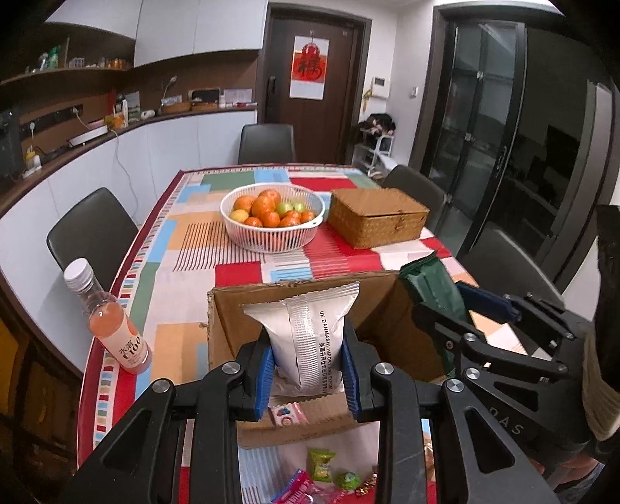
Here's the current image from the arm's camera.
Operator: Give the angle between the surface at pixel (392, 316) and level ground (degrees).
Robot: 88
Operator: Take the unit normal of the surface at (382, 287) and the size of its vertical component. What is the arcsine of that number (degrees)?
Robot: 0
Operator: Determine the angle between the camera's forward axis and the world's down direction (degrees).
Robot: 53
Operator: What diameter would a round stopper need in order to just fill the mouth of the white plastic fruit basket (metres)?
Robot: 0.251
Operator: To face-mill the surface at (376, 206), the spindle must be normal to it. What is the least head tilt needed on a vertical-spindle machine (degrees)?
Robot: 1
